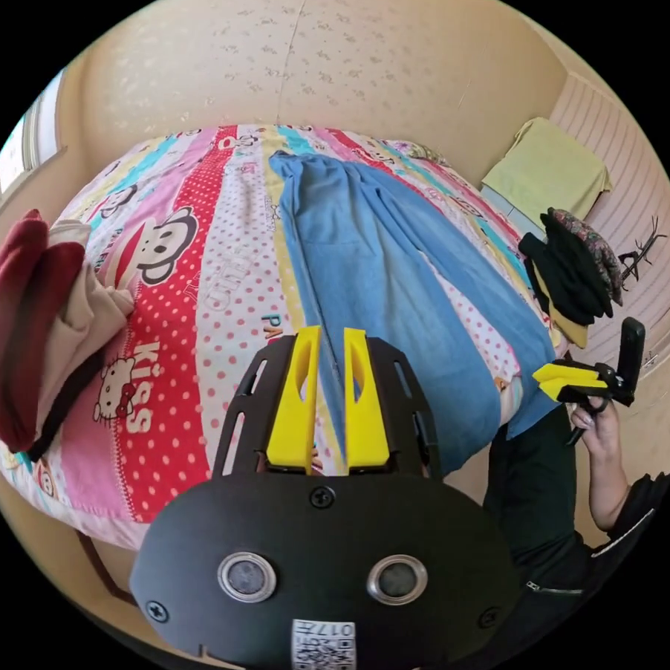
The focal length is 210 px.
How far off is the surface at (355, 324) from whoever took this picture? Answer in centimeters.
32.1

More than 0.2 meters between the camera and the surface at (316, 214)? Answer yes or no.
Yes

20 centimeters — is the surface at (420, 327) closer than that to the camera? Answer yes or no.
No

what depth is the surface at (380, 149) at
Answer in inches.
44.0

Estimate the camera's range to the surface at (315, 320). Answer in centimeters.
30.7

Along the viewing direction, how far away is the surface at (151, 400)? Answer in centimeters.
20.0

